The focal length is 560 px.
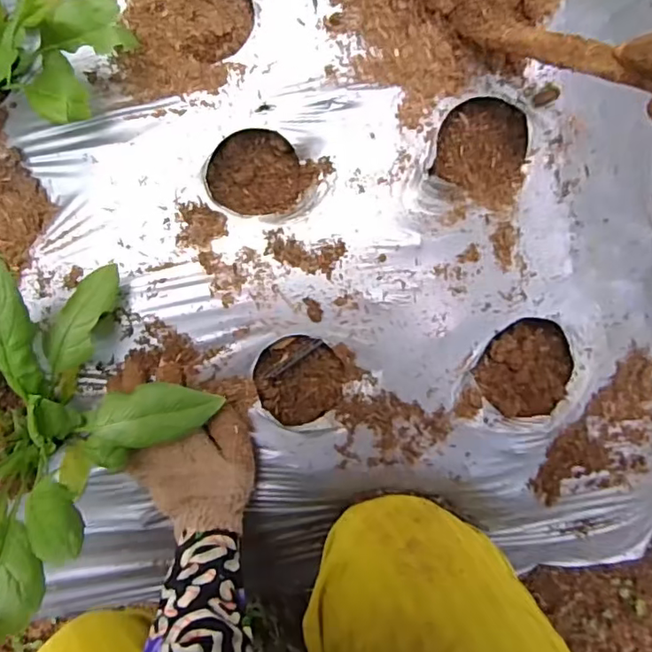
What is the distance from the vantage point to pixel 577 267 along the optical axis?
1.668 ft

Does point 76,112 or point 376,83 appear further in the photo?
point 376,83

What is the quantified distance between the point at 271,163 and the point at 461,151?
0.17 meters

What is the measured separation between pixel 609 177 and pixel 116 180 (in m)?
0.42

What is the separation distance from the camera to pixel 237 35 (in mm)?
481

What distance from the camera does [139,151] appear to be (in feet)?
1.54

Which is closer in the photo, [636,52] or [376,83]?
[636,52]

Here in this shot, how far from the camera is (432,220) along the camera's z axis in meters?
0.49

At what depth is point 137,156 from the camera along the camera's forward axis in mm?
471

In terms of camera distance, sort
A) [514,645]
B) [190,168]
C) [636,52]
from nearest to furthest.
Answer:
1. [636,52]
2. [514,645]
3. [190,168]

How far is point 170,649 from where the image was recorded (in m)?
0.38

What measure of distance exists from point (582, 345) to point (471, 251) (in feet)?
0.41

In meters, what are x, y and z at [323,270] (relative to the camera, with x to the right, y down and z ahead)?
(-0.005, -0.047, 0.478)

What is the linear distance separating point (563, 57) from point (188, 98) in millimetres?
281

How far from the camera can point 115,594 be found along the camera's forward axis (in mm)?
572

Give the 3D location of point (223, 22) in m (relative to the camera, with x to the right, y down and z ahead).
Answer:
(-0.090, -0.260, 0.473)

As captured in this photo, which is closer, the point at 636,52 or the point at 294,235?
the point at 636,52

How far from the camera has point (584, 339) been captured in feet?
1.70

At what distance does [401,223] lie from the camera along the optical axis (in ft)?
1.58

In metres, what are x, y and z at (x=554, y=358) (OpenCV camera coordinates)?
(0.192, 0.028, 0.525)

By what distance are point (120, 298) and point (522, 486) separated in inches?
15.33

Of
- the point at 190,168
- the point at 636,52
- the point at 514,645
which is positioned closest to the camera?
the point at 636,52

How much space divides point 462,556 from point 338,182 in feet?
1.05
